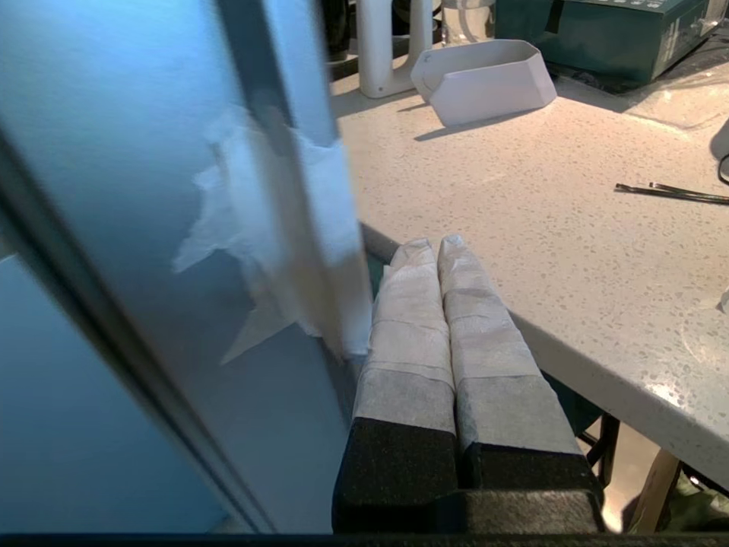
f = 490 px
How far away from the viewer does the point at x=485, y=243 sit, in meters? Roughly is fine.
0.41 m

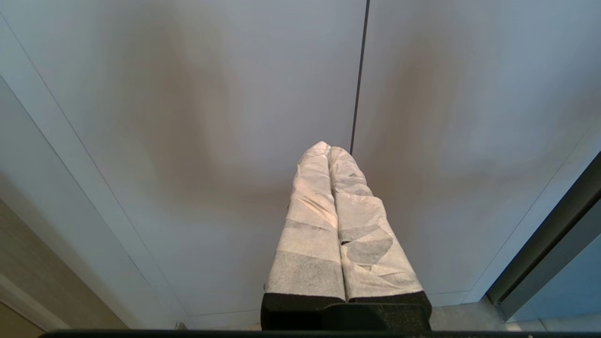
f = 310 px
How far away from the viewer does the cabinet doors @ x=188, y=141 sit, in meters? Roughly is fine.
0.54 m

